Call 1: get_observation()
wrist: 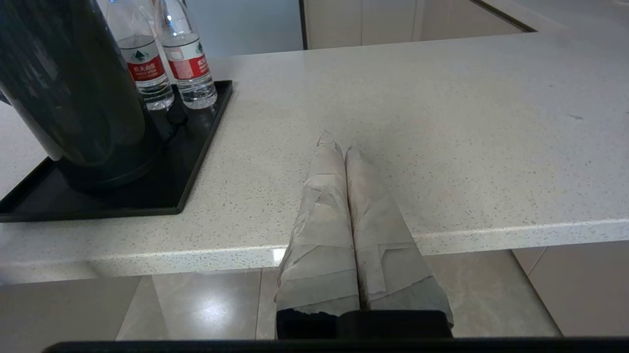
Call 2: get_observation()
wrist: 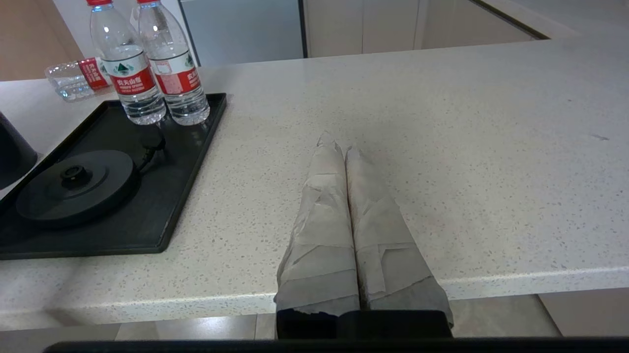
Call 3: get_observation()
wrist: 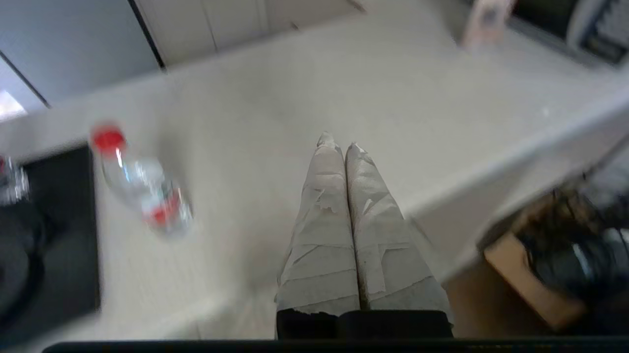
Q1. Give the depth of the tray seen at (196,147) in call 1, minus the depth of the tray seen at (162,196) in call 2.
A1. 3 inches

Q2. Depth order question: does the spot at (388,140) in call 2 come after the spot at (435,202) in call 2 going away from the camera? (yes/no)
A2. Yes

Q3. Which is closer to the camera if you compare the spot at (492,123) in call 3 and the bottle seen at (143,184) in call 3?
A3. The bottle seen at (143,184) in call 3

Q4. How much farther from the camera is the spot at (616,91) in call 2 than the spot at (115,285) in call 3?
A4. 3 inches

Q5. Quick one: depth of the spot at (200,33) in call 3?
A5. Approx. 75 inches

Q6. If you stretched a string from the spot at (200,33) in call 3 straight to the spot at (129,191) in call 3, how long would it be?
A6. Approx. 71 inches

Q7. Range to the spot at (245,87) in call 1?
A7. Approx. 26 inches

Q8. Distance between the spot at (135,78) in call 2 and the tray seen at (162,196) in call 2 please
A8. Approx. 9 inches

